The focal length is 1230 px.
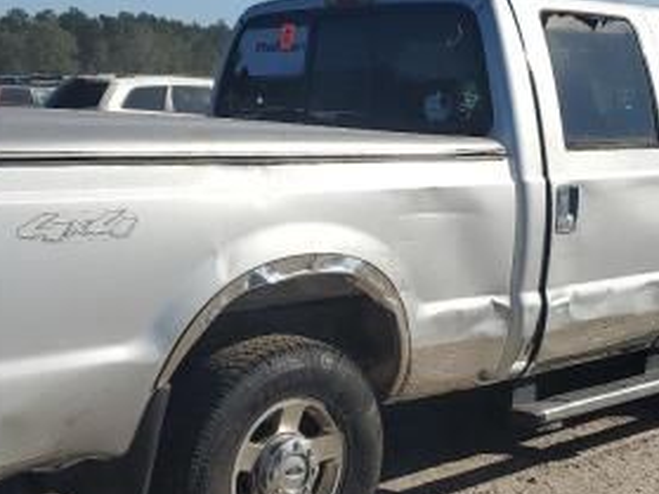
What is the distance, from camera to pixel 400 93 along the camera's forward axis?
512cm

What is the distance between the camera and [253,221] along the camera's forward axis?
12.3 ft

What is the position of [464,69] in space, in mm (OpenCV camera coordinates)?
(527, -693, 4856)

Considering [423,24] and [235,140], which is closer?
[235,140]

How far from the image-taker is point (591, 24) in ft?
17.1

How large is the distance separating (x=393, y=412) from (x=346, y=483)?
7.29ft

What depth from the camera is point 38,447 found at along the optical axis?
3.41m

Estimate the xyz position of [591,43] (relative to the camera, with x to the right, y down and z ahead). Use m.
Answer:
(1.09, -0.84, 5.17)

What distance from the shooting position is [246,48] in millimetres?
5976

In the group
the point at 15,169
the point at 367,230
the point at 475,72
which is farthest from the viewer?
the point at 475,72

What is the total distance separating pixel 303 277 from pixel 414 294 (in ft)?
1.64

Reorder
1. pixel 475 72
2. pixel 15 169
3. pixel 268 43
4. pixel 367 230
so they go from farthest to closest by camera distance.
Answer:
1. pixel 268 43
2. pixel 475 72
3. pixel 367 230
4. pixel 15 169

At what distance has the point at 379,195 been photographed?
13.5 ft

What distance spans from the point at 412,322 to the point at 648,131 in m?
1.65

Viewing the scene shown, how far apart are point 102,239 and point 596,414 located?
3692 millimetres

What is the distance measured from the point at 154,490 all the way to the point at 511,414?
1701 millimetres

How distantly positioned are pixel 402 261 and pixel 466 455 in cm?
173

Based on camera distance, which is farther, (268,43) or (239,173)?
(268,43)

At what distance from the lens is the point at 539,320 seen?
474 centimetres

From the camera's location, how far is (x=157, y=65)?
7252cm

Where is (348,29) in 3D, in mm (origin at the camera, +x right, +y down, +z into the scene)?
(82, -944, 5400)

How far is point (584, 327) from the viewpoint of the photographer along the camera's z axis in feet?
16.3

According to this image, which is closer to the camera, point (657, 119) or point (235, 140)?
point (235, 140)
